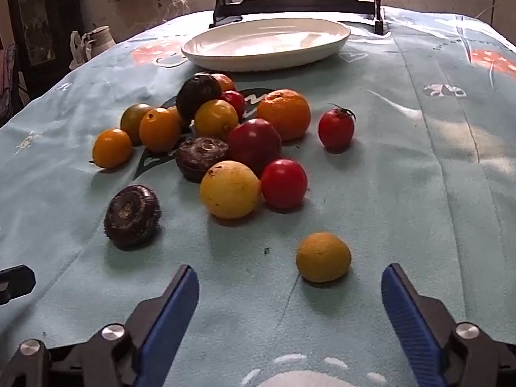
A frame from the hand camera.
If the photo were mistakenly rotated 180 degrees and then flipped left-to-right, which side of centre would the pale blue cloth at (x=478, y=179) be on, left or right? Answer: right
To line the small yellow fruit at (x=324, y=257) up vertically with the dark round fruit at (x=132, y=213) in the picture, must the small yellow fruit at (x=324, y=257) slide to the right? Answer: no
